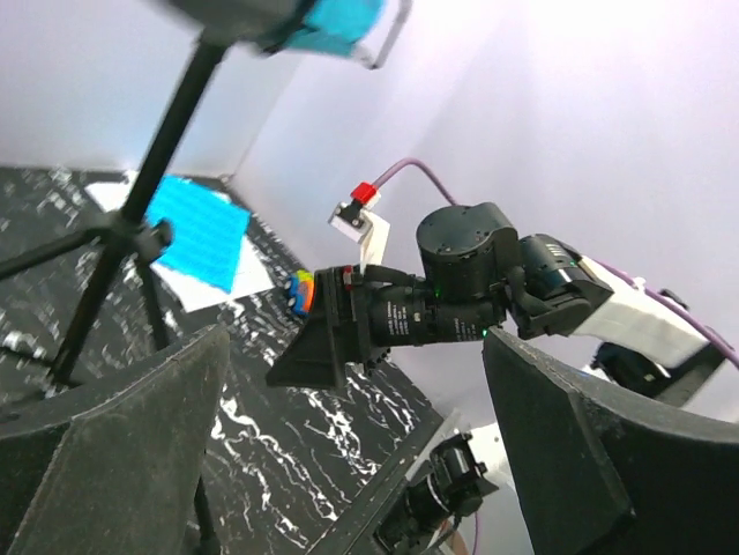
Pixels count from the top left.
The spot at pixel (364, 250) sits 40.0 cm from the camera.
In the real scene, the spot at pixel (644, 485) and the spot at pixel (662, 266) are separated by 76.8 cm, point to point.
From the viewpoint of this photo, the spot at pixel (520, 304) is 36.4 cm away.
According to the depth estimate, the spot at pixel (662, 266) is 70.0 cm from the camera.
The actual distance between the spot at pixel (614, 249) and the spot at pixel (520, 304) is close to 46.3 cm.
